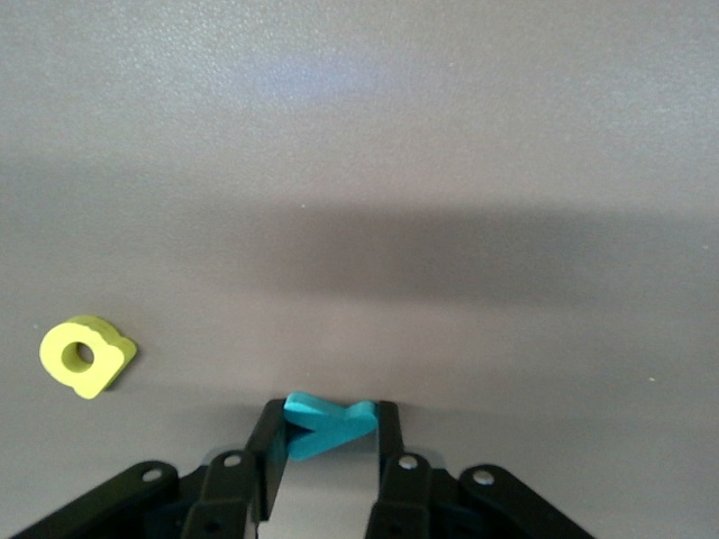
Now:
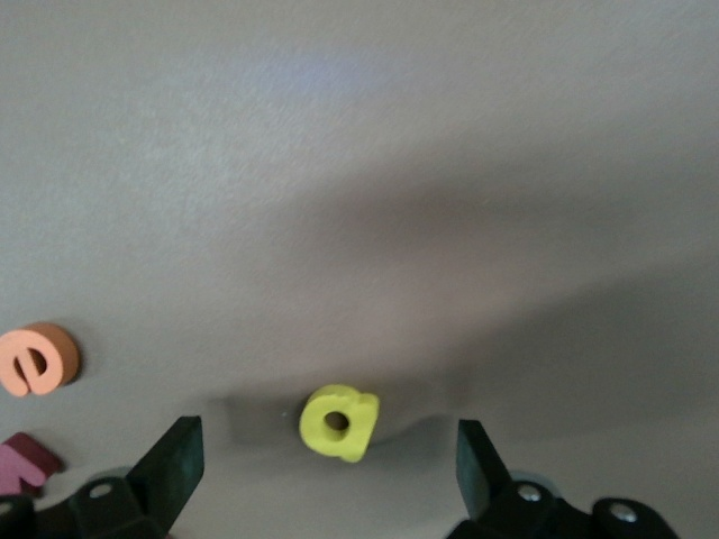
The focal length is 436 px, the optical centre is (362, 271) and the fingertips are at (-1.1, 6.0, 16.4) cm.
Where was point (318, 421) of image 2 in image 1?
[62, 346]
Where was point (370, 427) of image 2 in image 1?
[114, 370]
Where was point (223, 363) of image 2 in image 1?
out of view
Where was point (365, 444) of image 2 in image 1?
[104, 386]
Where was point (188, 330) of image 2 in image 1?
out of view
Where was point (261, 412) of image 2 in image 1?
[16, 316]
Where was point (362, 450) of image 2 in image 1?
[98, 390]
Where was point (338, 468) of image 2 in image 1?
[74, 398]
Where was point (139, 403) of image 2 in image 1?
out of view
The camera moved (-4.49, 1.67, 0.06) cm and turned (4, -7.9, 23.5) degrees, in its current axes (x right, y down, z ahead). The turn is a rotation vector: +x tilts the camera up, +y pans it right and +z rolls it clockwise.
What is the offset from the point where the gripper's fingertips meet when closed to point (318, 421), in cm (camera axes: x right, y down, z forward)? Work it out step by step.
Match in image 1: (62, 346)
Lens distortion: small
Corrected for the turn = (62, 346) rotated by (-4, 7.9, -23.5) degrees = (193, 467)
Disparity in x = 193 - 318 = -125 px
Pixels from centre = 193 - 362 = -169 px
Depth = (focal length * move right - pixels from centre * move ahead) / disparity = (436 * (-4.49) - (-169) * 0.06) / (-125) = (-1957.64 - (-10.14)) / (-125) = -1947.5 / (-125) = 15.6 cm
Right of the camera = (x - centre x) * depth / focal length = (318 - 362) * 15.6 / 436 = -1.6 cm
Down from the camera = (y - centre y) * depth / focal length = (421 - 271) * 15.6 / 436 = 5.4 cm
Offset = (right, down, depth) - fingertips = (-1.6, 5.4, 15.6) - (-1.1, 6.0, 16.4) = (-0.5, -0.6, -0.8) cm
Would the fingertips close on that exact spot? yes
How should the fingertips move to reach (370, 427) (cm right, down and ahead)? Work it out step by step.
Match in image 1: (114, 370)
Lens distortion: small
Corrected for the turn = (114, 370) rotated by (-4, 7.9, -23.5) degrees = (244, 472)
Disparity in x = 244 - 370 = -126 px
Pixels from centre = 244 - 362 = -118 px
Depth = (focal length * move right - pixels from centre * move ahead) / disparity = (436 * (-4.49) - (-118) * 0.06) / (-126) = (-1957.64 - (-7.08)) / (-126) = -1950.56 / (-126) = 15.5 cm
Right of the camera = (x - centre x) * depth / focal length = (370 - 362) * 15.5 / 436 = 0.3 cm
Down from the camera = (y - centre y) * depth / focal length = (427 - 271) * 15.5 / 436 = 5.5 cm
Offset = (right, down, depth) - fingertips = (0.3, 5.5, 15.5) - (-1.1, 6.0, 16.4) = (1.4, -0.5, -0.9) cm
Would the fingertips close on that exact spot? yes
